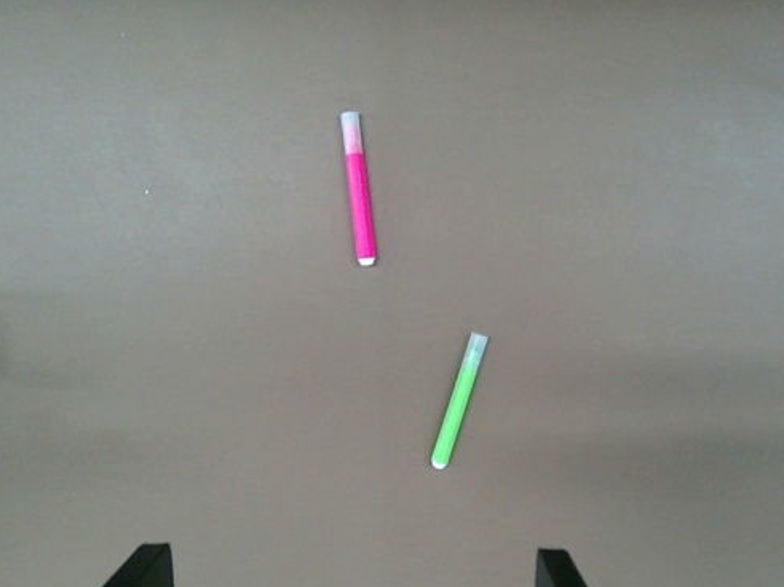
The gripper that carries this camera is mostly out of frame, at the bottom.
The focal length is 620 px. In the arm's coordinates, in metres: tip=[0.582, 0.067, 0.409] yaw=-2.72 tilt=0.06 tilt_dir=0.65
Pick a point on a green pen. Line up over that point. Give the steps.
Green pen: at (478, 343)
Spot straight below the gripper: (410, 346)
Offset right in the image ≈ 0.063 m
Offset up in the image ≈ 0.003 m
Image right, in the arm's axes = (cos(yaw), sin(yaw)) = (cos(-2.72), sin(-2.72)) = (-0.912, -0.409)
Image up, in the arm's axes = (-sin(yaw), cos(yaw)) = (0.409, -0.912)
Move = offset right × image right + offset up × image up = 0.063 × (-0.912, -0.409) + 0.003 × (0.409, -0.912) = (-0.056, -0.029) m
Target = tip + move = (0.582, 0.067) + (-0.056, -0.029) = (0.526, 0.038) m
Distance to move = √((-0.056)² + (-0.029)²) = 0.063 m
Lined up to begin with (within 0.02 m)? 0.063 ≥ 0.02, so no
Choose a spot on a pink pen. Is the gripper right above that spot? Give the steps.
Pink pen: at (350, 120)
Spot straight below the gripper: (410, 346)
Offset right in the image ≈ -0.048 m
Offset up in the image ≈ 0.200 m
Image right, in the arm's axes = (cos(yaw), sin(yaw)) = (cos(-2.72), sin(-2.72)) = (-0.912, -0.409)
Image up, in the arm's axes = (-sin(yaw), cos(yaw)) = (0.409, -0.912)
Move = offset right × image right + offset up × image up = -0.048 × (-0.912, -0.409) + 0.200 × (0.409, -0.912) = (0.126, -0.163) m
Target = tip + move = (0.582, 0.067) + (0.126, -0.163) = (0.708, -0.096) m
Distance to move = √(0.126² + (-0.163)²) = 0.206 m
Lined up (within 0.02 m)? 0.206 ≥ 0.02, so no
